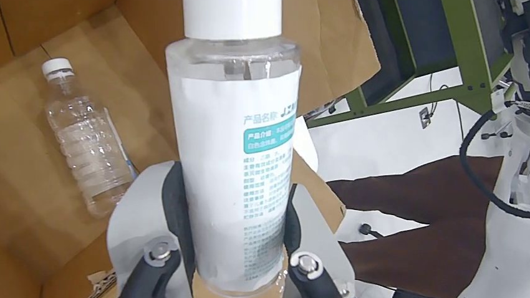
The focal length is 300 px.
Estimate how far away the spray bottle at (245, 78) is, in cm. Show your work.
Real size ≈ 3.7 cm
Edge pixels: (168, 78), (299, 78)
Size in the image = 299 - 168 = 131 px
Depth = focal length · real size / size in the image = 300 · 3.7 / 131 = 8.5 cm
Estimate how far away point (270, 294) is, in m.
0.274
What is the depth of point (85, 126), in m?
0.329
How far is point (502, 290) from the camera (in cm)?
41.2
